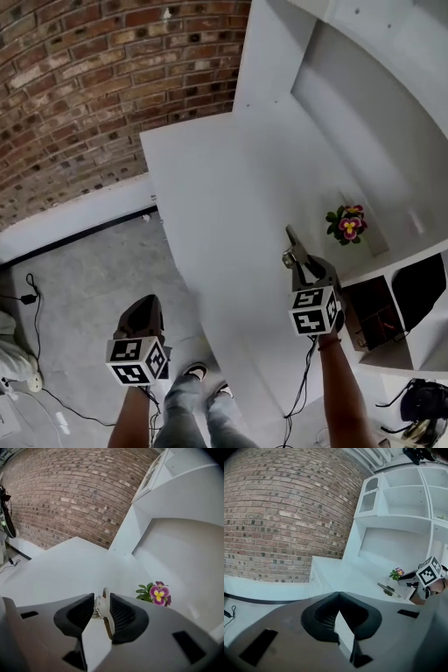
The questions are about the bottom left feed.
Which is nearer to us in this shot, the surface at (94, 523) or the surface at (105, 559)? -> surface at (105, 559)
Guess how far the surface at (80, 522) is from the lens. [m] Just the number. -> 0.623
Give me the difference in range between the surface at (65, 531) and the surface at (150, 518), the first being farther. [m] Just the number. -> 0.094
